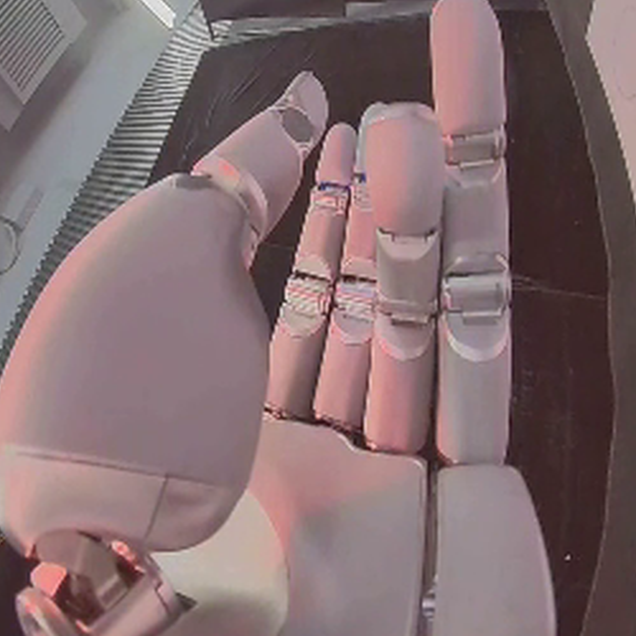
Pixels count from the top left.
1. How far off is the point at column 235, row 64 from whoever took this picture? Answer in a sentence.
The scene depth at the point at column 235, row 64 is 109.5 centimeters.
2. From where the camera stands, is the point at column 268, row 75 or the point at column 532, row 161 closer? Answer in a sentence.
Between the point at column 268, row 75 and the point at column 532, row 161, the one closer to the camera is the point at column 532, row 161.
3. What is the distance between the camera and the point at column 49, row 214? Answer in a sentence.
From the lens, the point at column 49, row 214 is about 106.3 centimeters away.
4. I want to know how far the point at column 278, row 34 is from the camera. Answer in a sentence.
In this image, the depth of the point at column 278, row 34 is roughly 110.3 centimeters.
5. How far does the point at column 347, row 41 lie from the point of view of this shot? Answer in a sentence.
Seen from the camera, the point at column 347, row 41 lies at a depth of 100.8 centimeters.
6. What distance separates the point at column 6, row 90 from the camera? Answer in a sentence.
Measured from the camera, the point at column 6, row 90 is 100.4 centimeters away.
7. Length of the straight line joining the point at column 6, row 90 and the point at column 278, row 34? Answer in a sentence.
The distance separating the point at column 6, row 90 and the point at column 278, row 34 is roughly 133.7 centimeters.
